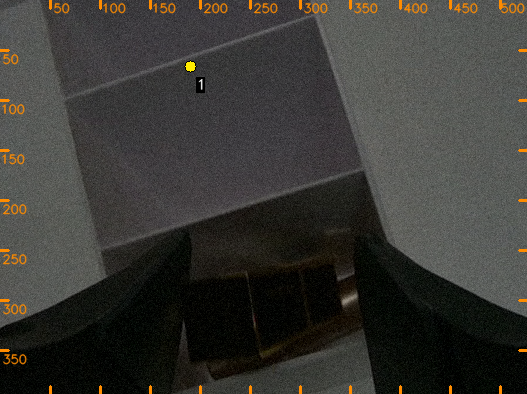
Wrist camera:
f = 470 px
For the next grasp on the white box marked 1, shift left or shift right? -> left
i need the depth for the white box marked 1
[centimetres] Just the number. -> 16.2
